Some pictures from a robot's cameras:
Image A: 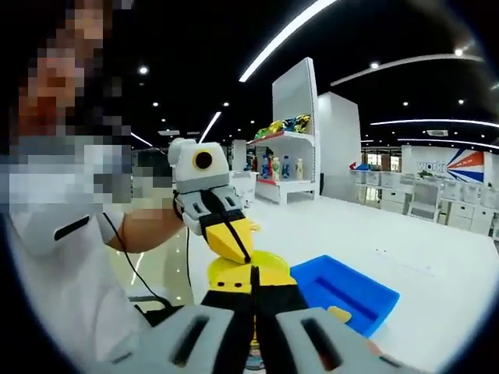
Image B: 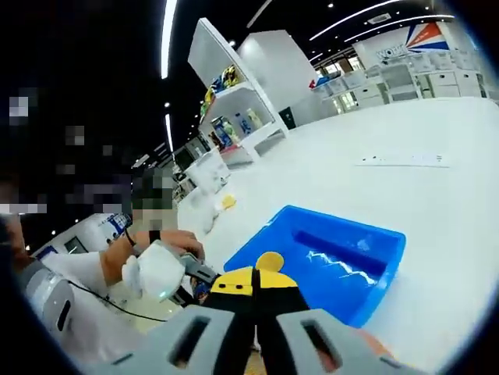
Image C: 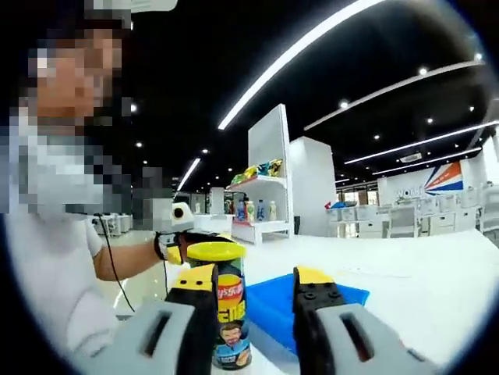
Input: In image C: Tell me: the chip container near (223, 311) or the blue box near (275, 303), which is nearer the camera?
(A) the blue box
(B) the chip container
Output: (B) the chip container
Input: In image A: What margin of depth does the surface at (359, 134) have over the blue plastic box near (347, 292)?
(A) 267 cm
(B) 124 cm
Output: (A) 267 cm
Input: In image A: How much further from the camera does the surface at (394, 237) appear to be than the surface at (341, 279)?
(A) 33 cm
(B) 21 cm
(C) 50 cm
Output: (B) 21 cm
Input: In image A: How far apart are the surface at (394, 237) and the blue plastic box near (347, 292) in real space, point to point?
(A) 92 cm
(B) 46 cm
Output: (B) 46 cm
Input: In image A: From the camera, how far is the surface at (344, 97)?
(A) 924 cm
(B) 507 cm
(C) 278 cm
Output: (C) 278 cm
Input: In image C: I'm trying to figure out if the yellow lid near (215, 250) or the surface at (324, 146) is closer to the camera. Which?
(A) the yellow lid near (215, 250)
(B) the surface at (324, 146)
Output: (A) the yellow lid near (215, 250)
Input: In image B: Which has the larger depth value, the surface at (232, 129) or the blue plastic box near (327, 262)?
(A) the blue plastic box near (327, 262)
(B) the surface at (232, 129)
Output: (B) the surface at (232, 129)
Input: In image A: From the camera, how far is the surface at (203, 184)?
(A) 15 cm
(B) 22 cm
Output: (B) 22 cm
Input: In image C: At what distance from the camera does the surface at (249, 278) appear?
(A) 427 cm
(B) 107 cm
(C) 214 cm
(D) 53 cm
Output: (D) 53 cm
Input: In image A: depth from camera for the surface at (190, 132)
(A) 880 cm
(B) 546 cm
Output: (B) 546 cm
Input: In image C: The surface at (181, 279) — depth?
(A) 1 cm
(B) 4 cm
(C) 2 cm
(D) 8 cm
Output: (D) 8 cm
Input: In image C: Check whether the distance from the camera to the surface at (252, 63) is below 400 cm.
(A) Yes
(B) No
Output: (A) Yes
